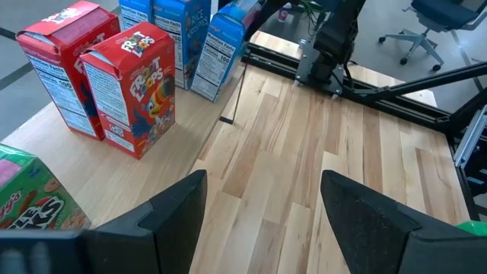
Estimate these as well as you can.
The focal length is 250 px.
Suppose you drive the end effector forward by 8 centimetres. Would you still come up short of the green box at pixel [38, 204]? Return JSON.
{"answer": false}
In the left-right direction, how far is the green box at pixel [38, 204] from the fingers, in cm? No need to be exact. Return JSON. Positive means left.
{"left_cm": 14}
